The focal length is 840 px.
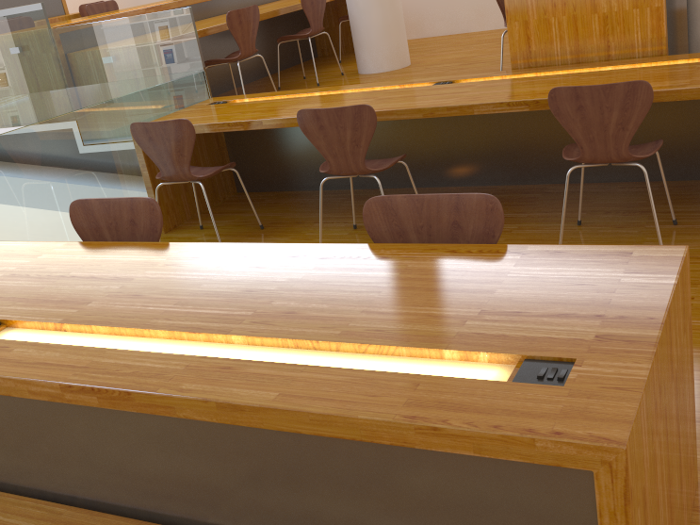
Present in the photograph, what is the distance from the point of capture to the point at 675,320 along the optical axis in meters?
1.59

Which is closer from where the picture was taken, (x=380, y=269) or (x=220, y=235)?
(x=380, y=269)

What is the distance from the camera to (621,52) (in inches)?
156

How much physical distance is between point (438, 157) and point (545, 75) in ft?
2.77

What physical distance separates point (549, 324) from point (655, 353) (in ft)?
0.71

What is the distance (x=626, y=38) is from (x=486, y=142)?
2.86 ft

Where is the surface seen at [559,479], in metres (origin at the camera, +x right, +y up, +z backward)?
(0.31, -0.32, -1.24)

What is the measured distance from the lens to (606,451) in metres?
1.17

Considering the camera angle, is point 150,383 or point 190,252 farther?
point 190,252

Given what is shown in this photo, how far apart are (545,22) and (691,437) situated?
8.96ft

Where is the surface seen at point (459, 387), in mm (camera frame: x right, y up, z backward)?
(182, -209, -1389)

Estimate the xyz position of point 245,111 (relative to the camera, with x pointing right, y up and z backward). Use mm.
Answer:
(-552, 797, -4426)

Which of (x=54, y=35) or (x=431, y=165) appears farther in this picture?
(x=54, y=35)

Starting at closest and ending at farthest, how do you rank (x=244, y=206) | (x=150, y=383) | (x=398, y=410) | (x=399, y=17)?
1. (x=398, y=410)
2. (x=150, y=383)
3. (x=244, y=206)
4. (x=399, y=17)

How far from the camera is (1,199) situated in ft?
13.1

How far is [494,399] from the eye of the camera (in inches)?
52.6

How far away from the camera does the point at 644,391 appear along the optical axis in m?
1.29

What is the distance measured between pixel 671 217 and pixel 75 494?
2746 millimetres

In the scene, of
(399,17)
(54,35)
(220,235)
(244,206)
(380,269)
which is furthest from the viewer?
(399,17)

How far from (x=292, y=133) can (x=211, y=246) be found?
2.69 meters

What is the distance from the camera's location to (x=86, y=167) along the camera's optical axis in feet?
14.4

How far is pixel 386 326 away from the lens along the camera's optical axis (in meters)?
1.66

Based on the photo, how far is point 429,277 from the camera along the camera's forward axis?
186 centimetres
